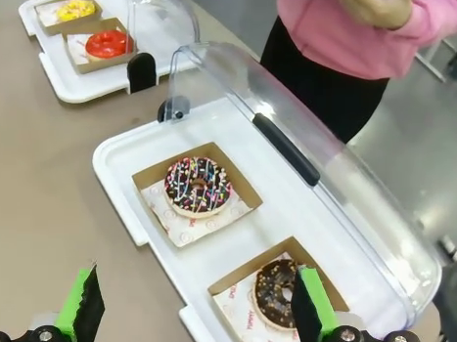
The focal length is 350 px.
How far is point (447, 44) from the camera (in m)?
3.063
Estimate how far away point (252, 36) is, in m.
2.403
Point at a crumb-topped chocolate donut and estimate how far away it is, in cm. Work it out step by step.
Position in the image: (199, 188)
Edge pixels: (164, 187), (231, 187)
Size in pixels = 231 − 164 = 67 px
Physical size ≈ 9.3 cm
Depth = focal length × physical size ÷ size in pixels = 350 × 9.3 ÷ 67 = 48.6 cm
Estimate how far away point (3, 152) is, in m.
0.537
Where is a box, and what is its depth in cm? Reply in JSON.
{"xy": [85, 26], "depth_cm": 72.7}
